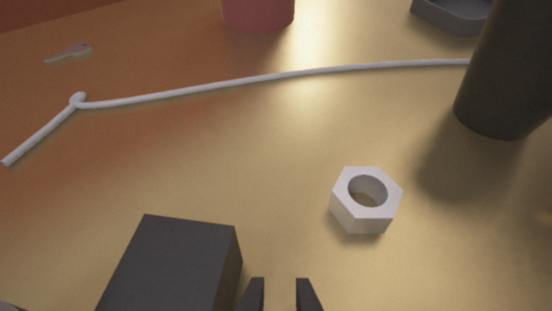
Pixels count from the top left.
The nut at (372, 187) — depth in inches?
The nut at (372, 187) appears at a camera distance of 6in.
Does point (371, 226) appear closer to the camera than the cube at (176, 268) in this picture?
No
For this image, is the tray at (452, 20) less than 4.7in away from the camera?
No
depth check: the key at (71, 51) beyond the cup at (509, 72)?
Yes
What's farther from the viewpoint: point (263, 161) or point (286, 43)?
Between point (286, 43) and point (263, 161), the one that lies farther from the camera is point (286, 43).
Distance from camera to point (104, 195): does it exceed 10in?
No
